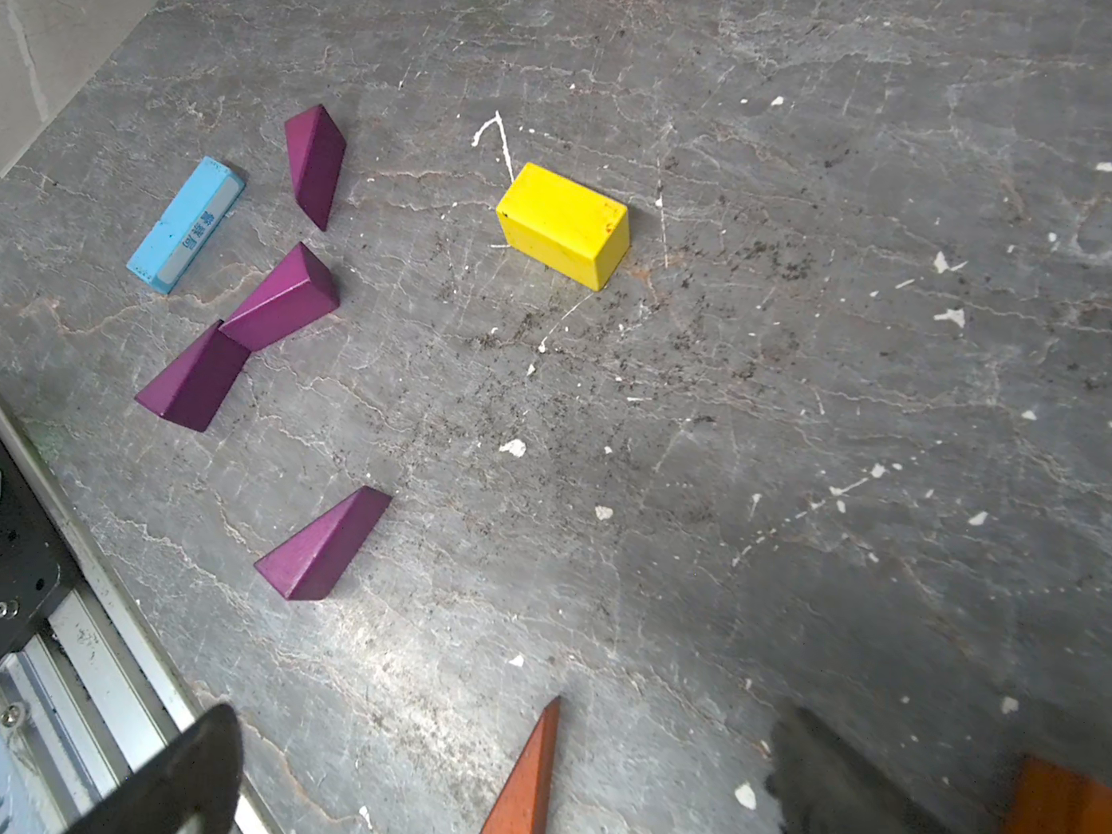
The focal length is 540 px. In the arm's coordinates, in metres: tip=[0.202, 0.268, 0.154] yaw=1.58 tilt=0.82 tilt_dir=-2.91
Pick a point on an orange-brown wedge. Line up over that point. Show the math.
Orange-brown wedge: at (516, 806)
Spot straight below the gripper: (599, 669)
Gap right in the image ≈ -0.028 m
Gap up in the image ≈ -0.041 m
Image right, in the arm's axes = (cos(yaw), sin(yaw)) = (cos(1.58), sin(1.58)) = (-0.009, 1.000)
Image up, in the arm's axes = (-sin(yaw), cos(yaw)) = (-1.000, -0.009)
Move = gap right × image right + gap up × image up = -0.028 × (-0.009, 1.000) + (-0.041) × (-1.000, -0.009) = (0.041, -0.028) m
Target = tip + move = (0.202, 0.268) + (0.041, -0.028) = (0.243, 0.240) m
Length of the move = √(0.041² + (-0.028)²) = 0.050 m
Lined up to begin with (within 0.02 m)? 0.050 ≥ 0.02, so no
